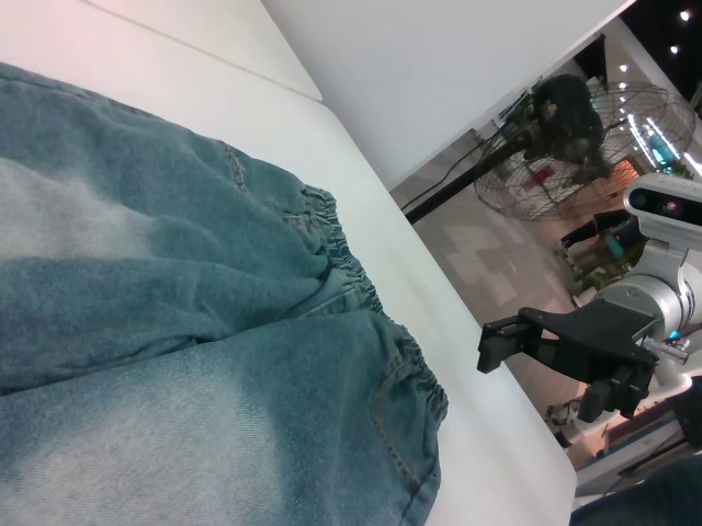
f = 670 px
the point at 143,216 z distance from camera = 39.1 cm
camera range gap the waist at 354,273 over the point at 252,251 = 7.7 cm
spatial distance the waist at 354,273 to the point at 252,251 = 10.9 cm
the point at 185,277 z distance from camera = 36.0 cm
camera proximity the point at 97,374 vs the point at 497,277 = The point at 97,374
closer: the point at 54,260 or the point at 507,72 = The point at 54,260
